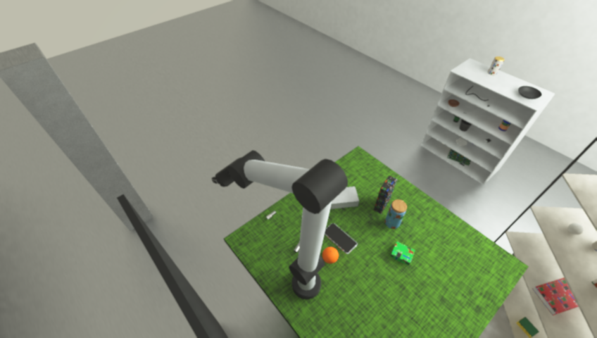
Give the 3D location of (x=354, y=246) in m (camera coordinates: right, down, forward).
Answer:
(0.242, 0.333, 1.328)

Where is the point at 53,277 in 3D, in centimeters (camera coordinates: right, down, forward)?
(-168.9, 74.6, 212.4)

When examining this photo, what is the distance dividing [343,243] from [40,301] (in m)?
2.080

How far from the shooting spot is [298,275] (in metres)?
1.059

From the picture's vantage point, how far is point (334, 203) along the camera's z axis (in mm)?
1432

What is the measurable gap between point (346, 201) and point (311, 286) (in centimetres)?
43.5

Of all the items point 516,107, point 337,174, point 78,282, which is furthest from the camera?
point 516,107

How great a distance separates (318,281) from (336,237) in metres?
0.224

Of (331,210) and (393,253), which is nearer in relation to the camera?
(393,253)

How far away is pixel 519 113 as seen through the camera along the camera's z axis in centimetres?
223.8

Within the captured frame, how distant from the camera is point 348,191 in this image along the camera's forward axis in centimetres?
147.6

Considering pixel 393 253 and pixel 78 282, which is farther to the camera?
pixel 78 282

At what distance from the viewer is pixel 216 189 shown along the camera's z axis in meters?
2.605

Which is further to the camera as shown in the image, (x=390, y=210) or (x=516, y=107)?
(x=516, y=107)

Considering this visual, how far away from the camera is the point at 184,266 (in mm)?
2163

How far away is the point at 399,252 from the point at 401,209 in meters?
0.180

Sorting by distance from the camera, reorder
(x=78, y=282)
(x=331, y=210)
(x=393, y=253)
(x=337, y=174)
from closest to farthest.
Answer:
(x=337, y=174) < (x=393, y=253) < (x=331, y=210) < (x=78, y=282)

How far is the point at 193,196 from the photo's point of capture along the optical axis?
100.94 inches

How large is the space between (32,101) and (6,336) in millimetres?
1499

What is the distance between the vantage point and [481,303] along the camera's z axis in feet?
3.857

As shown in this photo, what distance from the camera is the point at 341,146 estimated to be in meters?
2.924

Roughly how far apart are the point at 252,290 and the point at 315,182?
1633 millimetres

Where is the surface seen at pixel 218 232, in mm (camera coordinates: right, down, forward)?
(-608, 479, 2340)
